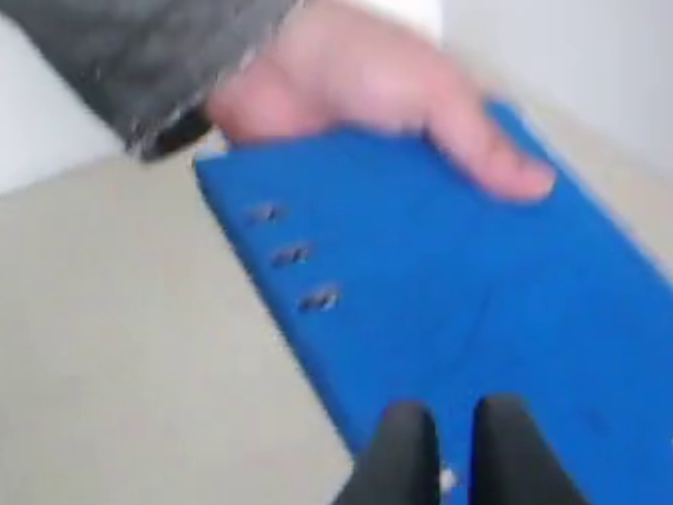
The point at 476,22 — depth?
Answer: 1.006 meters
please estimate depth for the point at 122,372
Answer: 0.752 meters
The point at 122,372 is how far from the point at 54,110?
Answer: 0.290 meters
Ranking the point at 150,250 and the point at 144,484 by distance from the camera, which comes out farther?
Answer: The point at 150,250
I want to know how far the point at 476,22 is from the point at 120,192.
Answer: 0.394 meters
Could you tell me how far apart the point at 150,250 and the point at 144,228 really are?
Answer: 0.039 meters
